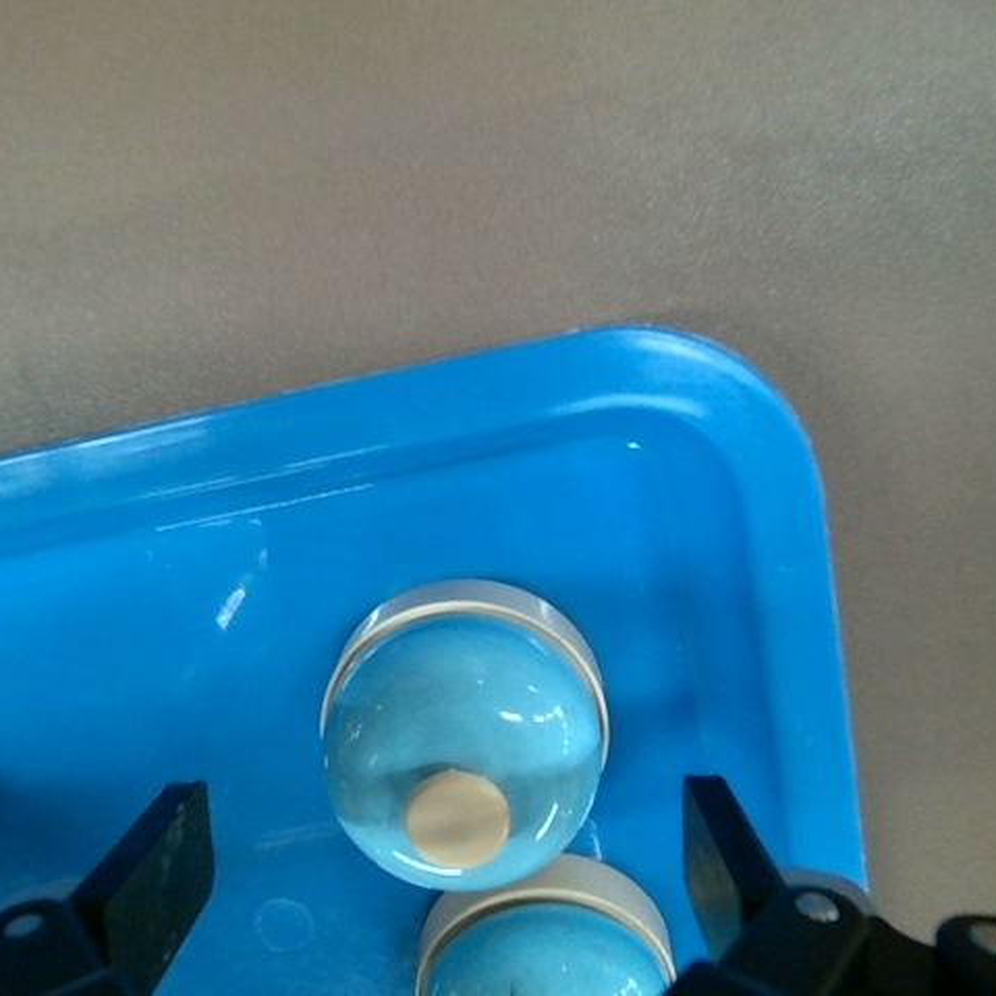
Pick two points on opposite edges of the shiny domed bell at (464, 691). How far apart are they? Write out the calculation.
Real size ≈ 6.2 cm
Endpoints: (464, 582), (464, 891)
Apparent size = 891 - 582 = 309 px
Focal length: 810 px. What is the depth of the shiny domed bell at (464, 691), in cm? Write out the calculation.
Distance from the camera = focal length * real size / apparent size = 810 * 6.2 / 309 = 16.3 cm
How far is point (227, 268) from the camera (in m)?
0.168
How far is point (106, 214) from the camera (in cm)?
16.6
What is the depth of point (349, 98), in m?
0.159
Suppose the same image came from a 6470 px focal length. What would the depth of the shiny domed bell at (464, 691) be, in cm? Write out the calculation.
Distance from the camera = focal length * real size / apparent size = 6470 * 6.2 / 309 = 129.8 cm
